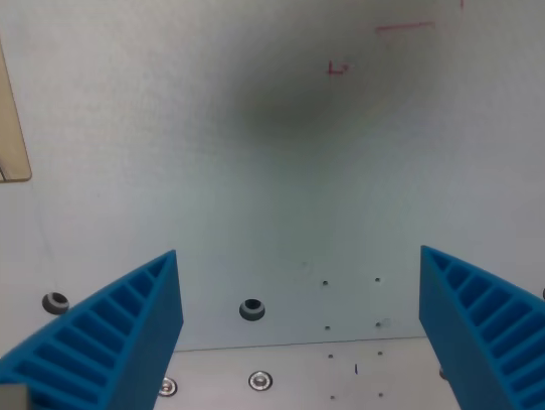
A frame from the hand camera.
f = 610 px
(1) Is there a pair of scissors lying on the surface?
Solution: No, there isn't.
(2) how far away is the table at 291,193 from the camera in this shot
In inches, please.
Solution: Its depth is about 12.1 inches.
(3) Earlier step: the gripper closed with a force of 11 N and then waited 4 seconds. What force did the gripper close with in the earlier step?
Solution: The gripper closed with a force of 11 N.
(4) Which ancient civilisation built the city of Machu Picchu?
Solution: Machu Picchu was built by the Inca civilisation.
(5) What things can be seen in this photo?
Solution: Two blue ribbed gripper fingers, a pale surface with holes, red marks, and part of a tan object at the left edge.
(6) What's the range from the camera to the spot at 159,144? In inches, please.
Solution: It's about 11.8 inches away.
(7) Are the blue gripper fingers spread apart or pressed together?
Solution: The blue gripper fingers are spread apart.
